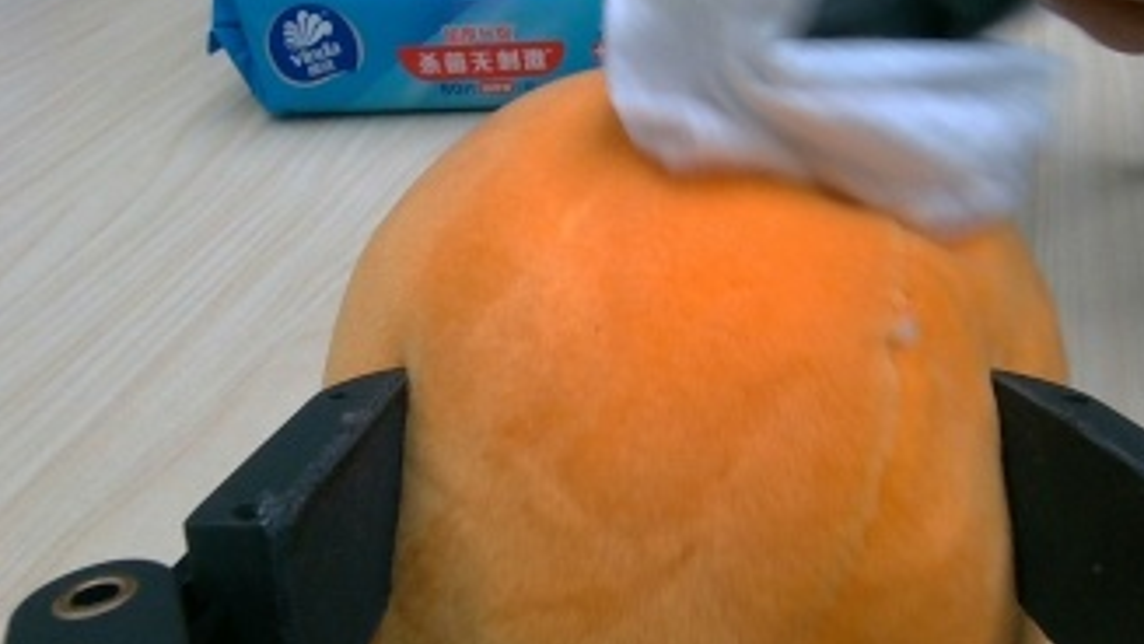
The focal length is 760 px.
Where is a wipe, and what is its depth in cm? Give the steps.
Position in the image: (897, 120)
Edge pixels: (607, 22), (1047, 122)
Apparent size = sqrt((1047 - 607)^2 + (122 - 22)^2) = 451 px
True size ≈ 5.7 cm
Depth = focal length * true size / apparent size = 760 * 5.7 / 451 = 9.6 cm
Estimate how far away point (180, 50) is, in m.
0.35
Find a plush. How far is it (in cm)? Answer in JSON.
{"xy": [704, 603], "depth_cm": 7.1}
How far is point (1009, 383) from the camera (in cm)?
8.6
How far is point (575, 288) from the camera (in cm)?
8.0
